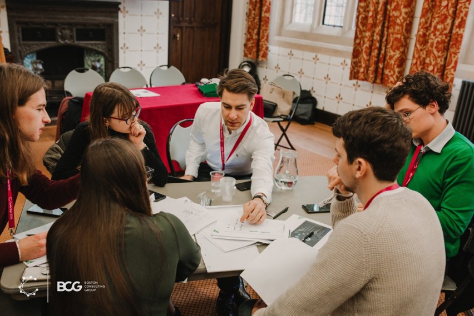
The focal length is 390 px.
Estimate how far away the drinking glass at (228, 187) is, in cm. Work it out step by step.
Edge pixels: (228, 176), (226, 202)
True size across the view ≈ 12.1 cm
Size in pixels = √((228 - 226)² + (202 - 176)²) = 26 px
Depth = focal length × true size / size in pixels = 390 × 12.1 / 26 = 181.5 cm
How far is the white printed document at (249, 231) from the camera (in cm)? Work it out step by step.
Edge pixels: (216, 221), (288, 229)
True size across the view ≈ 29.6 cm
Size in pixels = √((288 - 216)² + (229 - 221)²) = 72 px
Depth = focal length × true size / size in pixels = 390 × 29.6 / 72 = 160.3 cm
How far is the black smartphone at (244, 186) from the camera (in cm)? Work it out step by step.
Edge pixels: (235, 185), (251, 182)
True size across the view ≈ 8.3 cm
Size in pixels = √((251 - 235)² + (185 - 182)²) = 16 px
Depth = focal length × true size / size in pixels = 390 × 8.3 / 16 = 202.3 cm
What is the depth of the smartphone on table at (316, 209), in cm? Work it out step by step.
Edge pixels: (302, 208), (330, 208)
True size across the view ≈ 12.8 cm
Size in pixels = 330 - 302 = 28 px
Depth = focal length × true size / size in pixels = 390 × 12.8 / 28 = 178.3 cm
